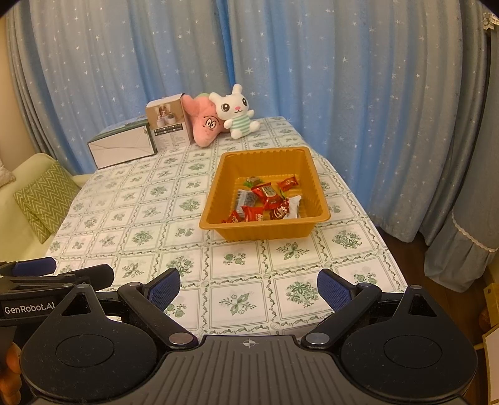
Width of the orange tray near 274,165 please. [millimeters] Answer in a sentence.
The breadth of the orange tray near 274,165 is about 216 millimeters.
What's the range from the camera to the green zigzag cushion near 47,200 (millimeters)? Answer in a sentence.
From the look of it, the green zigzag cushion near 47,200 is 1033 millimeters from the camera.
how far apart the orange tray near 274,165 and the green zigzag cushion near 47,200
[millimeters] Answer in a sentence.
Measured point to point, the orange tray near 274,165 and the green zigzag cushion near 47,200 are 1371 millimeters apart.
